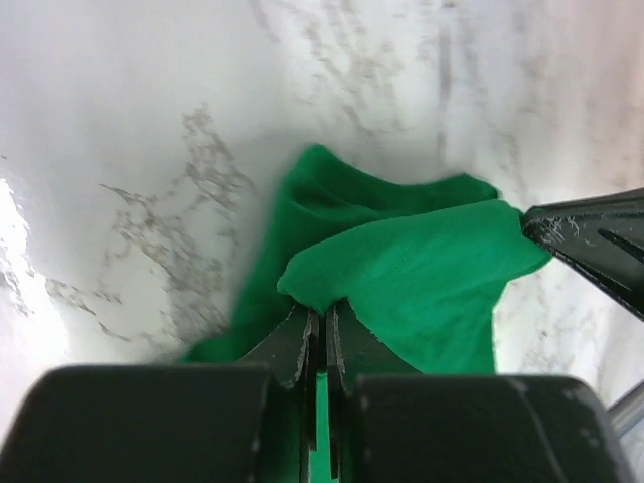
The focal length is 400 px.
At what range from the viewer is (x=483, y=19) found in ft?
0.80

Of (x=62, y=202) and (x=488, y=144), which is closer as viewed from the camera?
(x=62, y=202)

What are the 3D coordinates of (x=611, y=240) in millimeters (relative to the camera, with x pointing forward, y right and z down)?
(195, 142, -1)

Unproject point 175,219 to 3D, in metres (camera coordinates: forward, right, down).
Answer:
(0.185, -0.072, -0.011)

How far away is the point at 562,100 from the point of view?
31.0cm

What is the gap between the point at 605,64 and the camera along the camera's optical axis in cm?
32.5

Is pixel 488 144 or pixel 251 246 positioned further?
pixel 488 144

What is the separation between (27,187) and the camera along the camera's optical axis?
0.501 feet

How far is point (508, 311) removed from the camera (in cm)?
36.2

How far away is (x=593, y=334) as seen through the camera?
1.581ft

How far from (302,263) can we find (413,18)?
172mm

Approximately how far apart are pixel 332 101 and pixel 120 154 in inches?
4.22

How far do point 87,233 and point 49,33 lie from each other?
0.08m

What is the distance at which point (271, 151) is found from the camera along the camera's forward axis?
0.655ft

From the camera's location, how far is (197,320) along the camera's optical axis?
0.678ft

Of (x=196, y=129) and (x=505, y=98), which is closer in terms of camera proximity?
(x=196, y=129)

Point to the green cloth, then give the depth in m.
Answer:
[423, 273], 0.159 m

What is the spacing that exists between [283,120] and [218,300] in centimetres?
9.9
